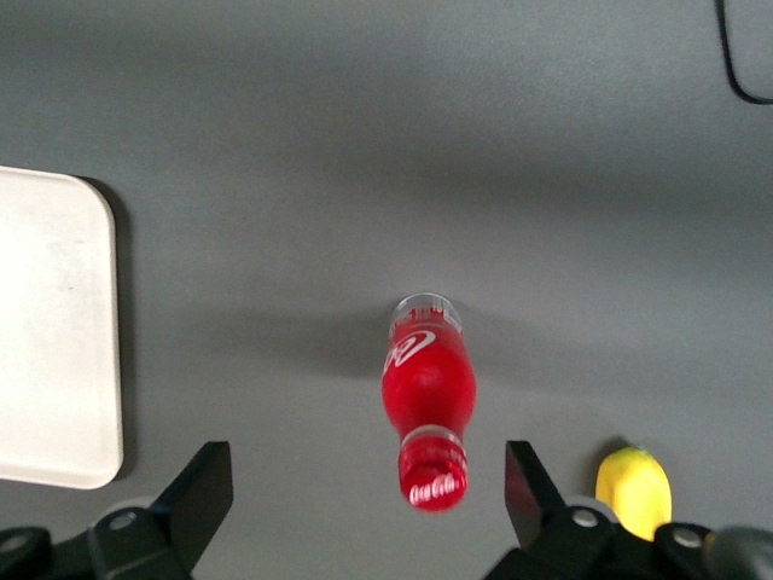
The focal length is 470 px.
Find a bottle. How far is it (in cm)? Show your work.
Location: (429, 392)
Endpoints: (383, 402), (475, 402)
Size in pixels = 475 - 383 = 92 px
True size ~ 4.4 cm
Depth = focal length * true size / size in pixels = 470 * 4.4 / 92 = 22.5 cm
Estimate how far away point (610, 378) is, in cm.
35.9
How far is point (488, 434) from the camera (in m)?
0.376
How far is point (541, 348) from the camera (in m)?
0.355
